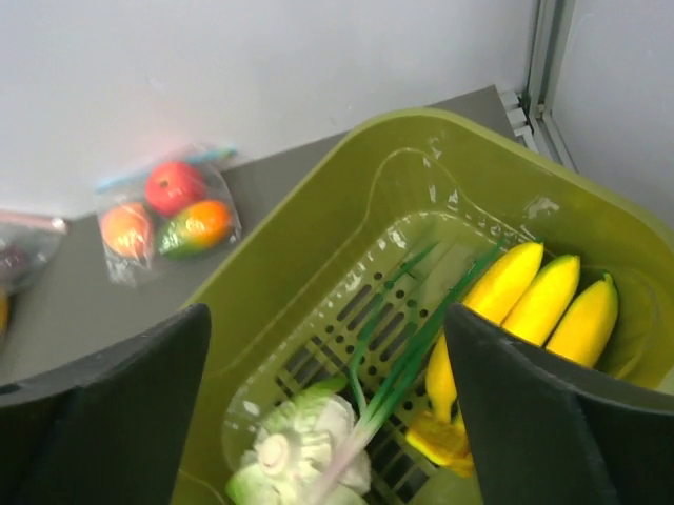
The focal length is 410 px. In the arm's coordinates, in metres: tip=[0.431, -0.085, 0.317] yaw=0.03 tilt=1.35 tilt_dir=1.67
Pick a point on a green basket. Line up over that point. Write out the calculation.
Green basket: pixel (413, 173)
Spot straight below the gripper: (421, 404)
Offset right in the picture ≈ 0.021 m
Offset up in the picture ≈ 0.196 m
Picture right, in the arm's axes = (cos(yaw), sin(yaw)) = (cos(0.03), sin(0.03)) = (1.000, 0.030)
Picture up, in the arm's axes = (-sin(yaw), cos(yaw)) = (-0.030, 1.000)
Move = offset right * picture right + offset up * picture up = 0.021 * (1.000, 0.030) + 0.196 * (-0.030, 1.000) = (0.015, 0.197) m
Target = tip + move = (0.431, -0.085) + (0.015, 0.197) = (0.446, 0.112) m
Distance to move = sqrt(0.015^2 + 0.197^2) = 0.198 m
Lined up already (within 0.02 m)? 0.198 >= 0.02, so no
